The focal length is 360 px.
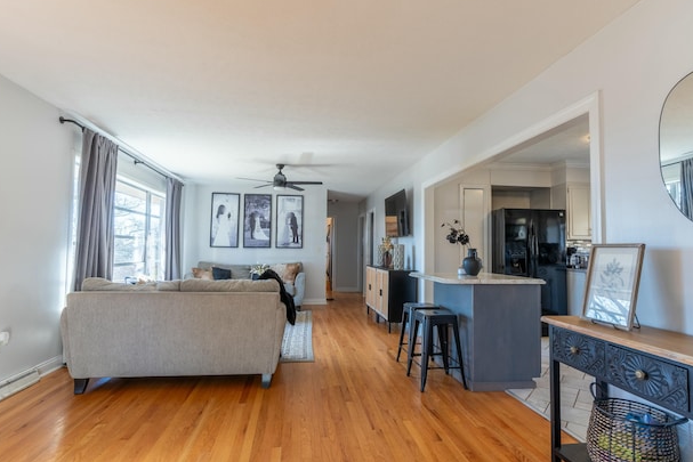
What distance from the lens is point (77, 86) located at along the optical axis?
2852 millimetres

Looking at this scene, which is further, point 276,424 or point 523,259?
point 523,259

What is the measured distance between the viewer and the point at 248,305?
9.54ft

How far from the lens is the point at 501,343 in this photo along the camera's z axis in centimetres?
294

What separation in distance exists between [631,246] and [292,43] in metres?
2.10

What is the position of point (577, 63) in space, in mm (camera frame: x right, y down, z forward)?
(1407, -1023, 2193)

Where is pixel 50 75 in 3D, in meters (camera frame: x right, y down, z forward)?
(-2.20, -1.16, 2.70)

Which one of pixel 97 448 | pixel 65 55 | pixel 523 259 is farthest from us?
pixel 523 259

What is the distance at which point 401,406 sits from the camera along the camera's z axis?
8.51ft

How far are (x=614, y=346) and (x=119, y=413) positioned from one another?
295 cm

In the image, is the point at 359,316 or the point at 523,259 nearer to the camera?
the point at 523,259

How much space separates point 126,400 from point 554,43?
12.4 feet

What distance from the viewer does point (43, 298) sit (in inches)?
127

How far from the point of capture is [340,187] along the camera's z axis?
24.2ft

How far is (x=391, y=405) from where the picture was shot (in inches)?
103

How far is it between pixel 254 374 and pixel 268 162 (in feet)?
10.2

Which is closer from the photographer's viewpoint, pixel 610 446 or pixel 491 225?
pixel 610 446

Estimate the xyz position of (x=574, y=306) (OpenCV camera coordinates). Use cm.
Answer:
(299, 99, 469)

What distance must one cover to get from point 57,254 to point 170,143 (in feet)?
5.63

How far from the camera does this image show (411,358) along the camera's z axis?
3181 mm

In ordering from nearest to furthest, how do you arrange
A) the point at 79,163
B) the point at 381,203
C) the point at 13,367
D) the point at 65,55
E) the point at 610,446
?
the point at 610,446 < the point at 65,55 < the point at 13,367 < the point at 79,163 < the point at 381,203

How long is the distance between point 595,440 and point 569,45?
7.06 feet

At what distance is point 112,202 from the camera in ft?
13.5
